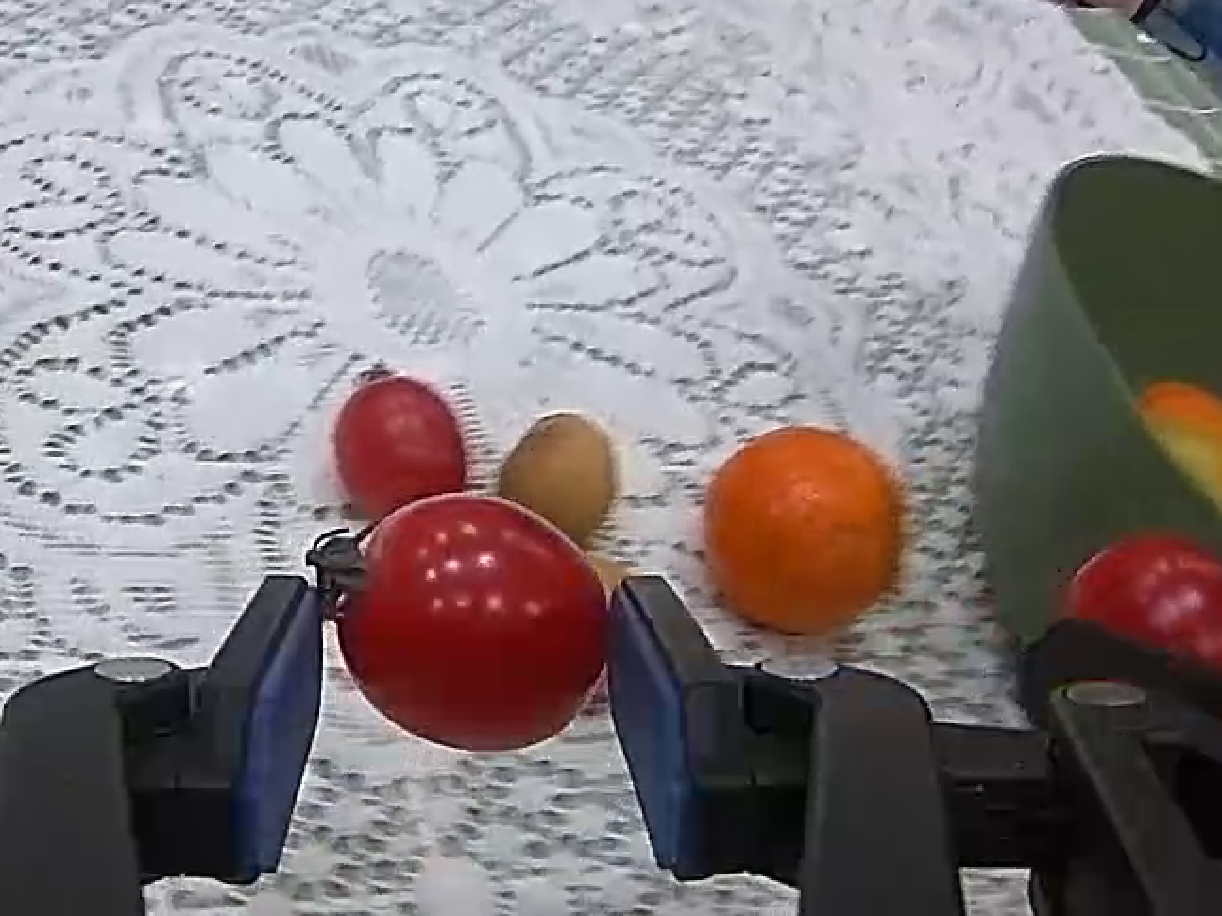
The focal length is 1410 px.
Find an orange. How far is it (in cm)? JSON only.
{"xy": [803, 512], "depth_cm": 27.6}
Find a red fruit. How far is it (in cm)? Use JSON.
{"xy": [393, 427], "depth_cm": 27.2}
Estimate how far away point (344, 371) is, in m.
0.32
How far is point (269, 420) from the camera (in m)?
0.30
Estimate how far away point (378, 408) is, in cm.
27.4
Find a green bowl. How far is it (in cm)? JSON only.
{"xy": [1158, 272], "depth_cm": 36.8}
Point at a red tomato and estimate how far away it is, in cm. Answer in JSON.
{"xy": [476, 622], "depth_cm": 14.5}
